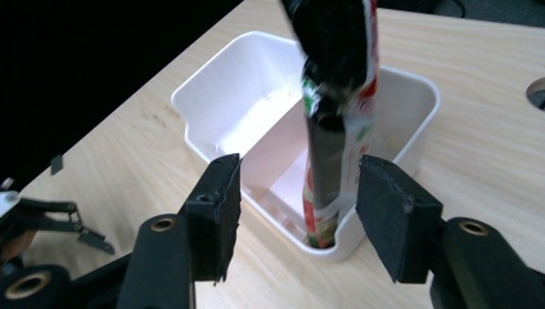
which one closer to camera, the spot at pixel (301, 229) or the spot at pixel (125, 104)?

The nearer one is the spot at pixel (301, 229).

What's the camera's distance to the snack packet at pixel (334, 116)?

0.098 m, roughly.

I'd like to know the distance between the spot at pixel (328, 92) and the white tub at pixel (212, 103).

Straight line: 0.263 m.

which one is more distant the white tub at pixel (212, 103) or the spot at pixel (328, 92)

That's the white tub at pixel (212, 103).

